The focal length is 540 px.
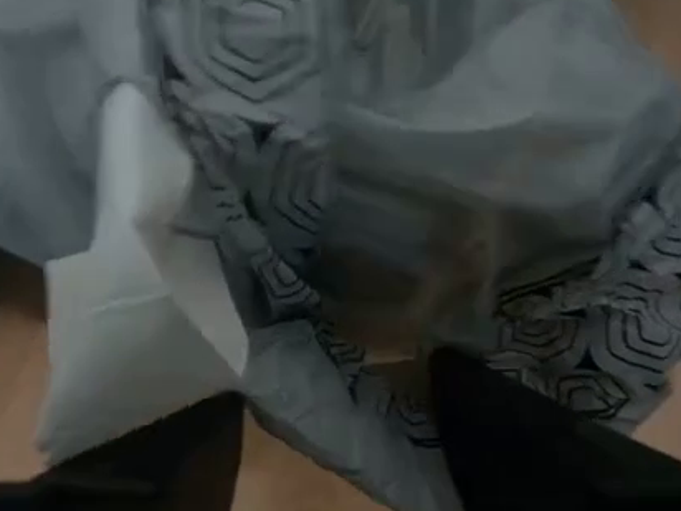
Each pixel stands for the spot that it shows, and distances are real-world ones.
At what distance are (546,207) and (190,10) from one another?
0.06 m

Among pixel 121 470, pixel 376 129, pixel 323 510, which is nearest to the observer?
pixel 121 470

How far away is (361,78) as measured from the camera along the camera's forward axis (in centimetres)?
8.3

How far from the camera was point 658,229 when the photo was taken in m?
0.09

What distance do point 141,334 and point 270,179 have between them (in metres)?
0.03

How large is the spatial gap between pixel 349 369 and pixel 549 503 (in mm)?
41

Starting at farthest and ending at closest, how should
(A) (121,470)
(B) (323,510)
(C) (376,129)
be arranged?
(B) (323,510) → (C) (376,129) → (A) (121,470)

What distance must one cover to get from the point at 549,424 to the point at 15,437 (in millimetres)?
339

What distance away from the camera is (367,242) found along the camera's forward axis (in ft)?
0.30

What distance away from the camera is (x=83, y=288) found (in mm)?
70

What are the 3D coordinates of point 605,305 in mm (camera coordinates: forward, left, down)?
(97, -46, 9)

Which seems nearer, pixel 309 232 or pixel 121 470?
pixel 121 470

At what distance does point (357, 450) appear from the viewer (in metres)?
0.09

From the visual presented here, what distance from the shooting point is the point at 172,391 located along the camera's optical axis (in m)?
0.08

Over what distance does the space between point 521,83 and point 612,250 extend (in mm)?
32

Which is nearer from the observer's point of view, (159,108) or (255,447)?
(159,108)

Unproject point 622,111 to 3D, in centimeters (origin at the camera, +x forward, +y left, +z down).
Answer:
(8.5, -4.3, -2.2)

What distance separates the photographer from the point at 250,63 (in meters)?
0.08

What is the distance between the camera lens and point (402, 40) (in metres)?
0.09

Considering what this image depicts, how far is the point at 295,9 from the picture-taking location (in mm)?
77

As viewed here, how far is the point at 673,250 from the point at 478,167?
0.04 metres

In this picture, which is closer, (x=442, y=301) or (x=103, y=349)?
(x=103, y=349)

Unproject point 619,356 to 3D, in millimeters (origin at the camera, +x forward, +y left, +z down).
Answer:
(98, -49, 18)
